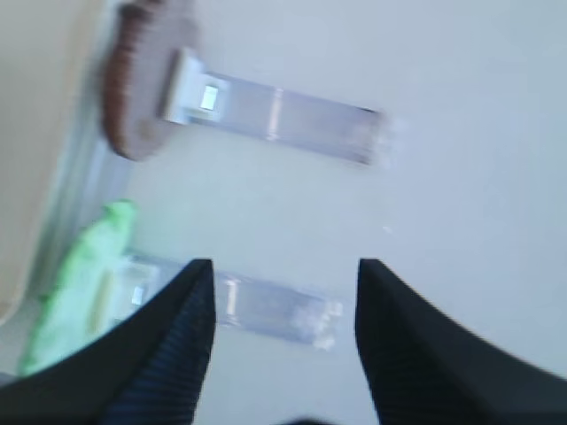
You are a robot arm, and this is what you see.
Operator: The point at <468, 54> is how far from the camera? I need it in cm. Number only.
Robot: 26.4
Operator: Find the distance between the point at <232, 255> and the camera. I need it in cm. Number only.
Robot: 28.2
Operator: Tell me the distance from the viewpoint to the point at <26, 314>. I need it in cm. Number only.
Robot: 28.5
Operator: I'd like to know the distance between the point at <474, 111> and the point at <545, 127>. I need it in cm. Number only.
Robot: 4.4
